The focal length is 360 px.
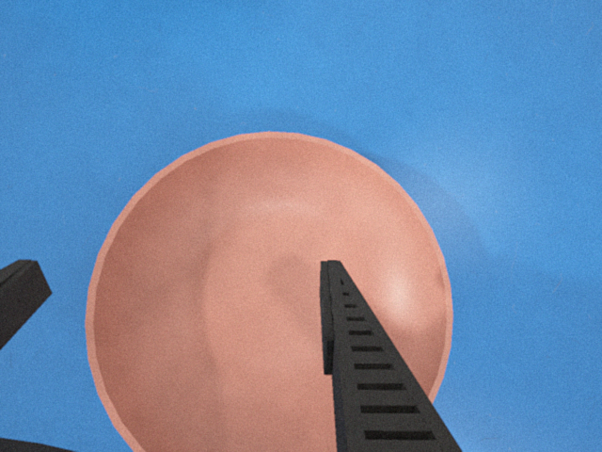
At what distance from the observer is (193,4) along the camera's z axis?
21.2 centimetres

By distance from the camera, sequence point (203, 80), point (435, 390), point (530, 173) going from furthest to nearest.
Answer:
point (530, 173), point (203, 80), point (435, 390)

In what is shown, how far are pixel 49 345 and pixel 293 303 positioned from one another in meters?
0.117

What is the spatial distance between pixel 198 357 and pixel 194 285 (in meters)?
0.034

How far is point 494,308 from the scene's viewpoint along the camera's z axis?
0.676ft

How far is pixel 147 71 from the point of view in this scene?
200 millimetres

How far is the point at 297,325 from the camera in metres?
0.184

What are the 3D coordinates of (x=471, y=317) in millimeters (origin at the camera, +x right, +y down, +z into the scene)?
(97, 52, 203)

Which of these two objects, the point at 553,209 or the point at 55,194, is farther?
the point at 553,209

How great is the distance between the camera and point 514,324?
0.676 feet

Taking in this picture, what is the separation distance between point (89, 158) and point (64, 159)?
0.012 m

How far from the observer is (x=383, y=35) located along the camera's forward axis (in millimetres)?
229

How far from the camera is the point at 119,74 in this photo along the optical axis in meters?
0.198

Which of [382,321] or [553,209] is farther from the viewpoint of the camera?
[553,209]

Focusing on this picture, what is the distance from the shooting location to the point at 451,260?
207mm

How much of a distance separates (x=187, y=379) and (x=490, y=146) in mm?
219

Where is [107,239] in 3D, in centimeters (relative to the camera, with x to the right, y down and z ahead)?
(-8.1, 0.6, 14.9)

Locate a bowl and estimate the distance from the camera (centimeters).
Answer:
[248,294], 18.3 centimeters
